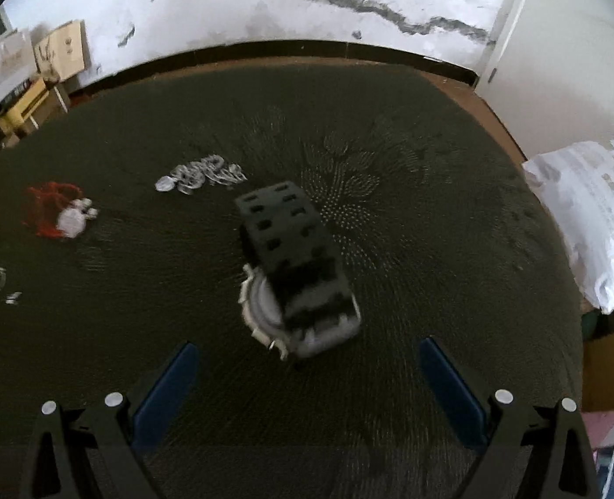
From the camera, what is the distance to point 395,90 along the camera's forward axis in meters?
0.239

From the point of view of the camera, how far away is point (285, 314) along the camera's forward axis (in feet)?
0.244

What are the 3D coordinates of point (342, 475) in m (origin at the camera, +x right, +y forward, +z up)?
(0.017, 0.093, -0.106)

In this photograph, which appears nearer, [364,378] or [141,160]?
[364,378]

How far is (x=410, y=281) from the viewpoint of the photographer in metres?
0.141

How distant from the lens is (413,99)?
0.233 metres

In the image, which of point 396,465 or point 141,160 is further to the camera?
point 141,160

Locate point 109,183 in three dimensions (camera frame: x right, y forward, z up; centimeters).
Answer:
(-15.6, 16.7, 5.5)

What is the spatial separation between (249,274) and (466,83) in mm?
1821

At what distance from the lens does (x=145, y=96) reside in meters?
0.227

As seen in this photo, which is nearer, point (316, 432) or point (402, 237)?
point (316, 432)

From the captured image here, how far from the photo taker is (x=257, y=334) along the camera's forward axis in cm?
11.2

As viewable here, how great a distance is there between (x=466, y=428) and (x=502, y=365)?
0.090m

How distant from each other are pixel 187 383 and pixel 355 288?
0.305 feet

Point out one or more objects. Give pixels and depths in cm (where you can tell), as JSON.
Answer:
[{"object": "silver chain", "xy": [199, 175]}, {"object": "black watch", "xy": [296, 277], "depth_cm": 7.5}]

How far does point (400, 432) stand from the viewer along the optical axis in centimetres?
10.4

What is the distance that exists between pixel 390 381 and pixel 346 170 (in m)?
0.133

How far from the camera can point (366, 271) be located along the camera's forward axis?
0.468 ft
